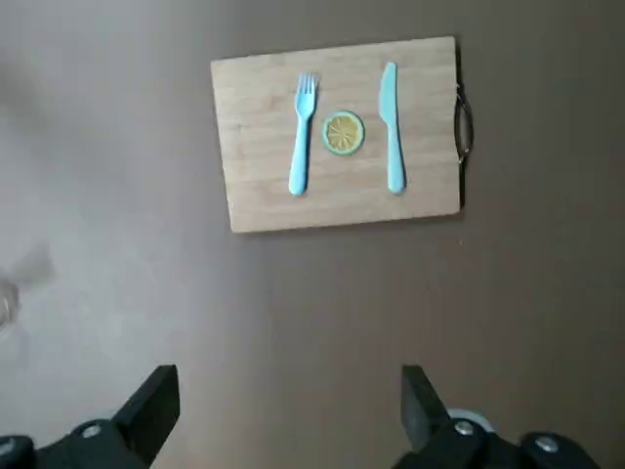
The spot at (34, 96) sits 542 mm from the camera.
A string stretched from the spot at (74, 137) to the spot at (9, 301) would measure 287 mm.
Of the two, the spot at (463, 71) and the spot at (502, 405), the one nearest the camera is the spot at (463, 71).
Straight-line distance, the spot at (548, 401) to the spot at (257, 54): 696 mm.
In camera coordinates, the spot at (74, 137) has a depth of 550 mm.
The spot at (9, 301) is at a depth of 597 mm.
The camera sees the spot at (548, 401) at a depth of 603 mm.
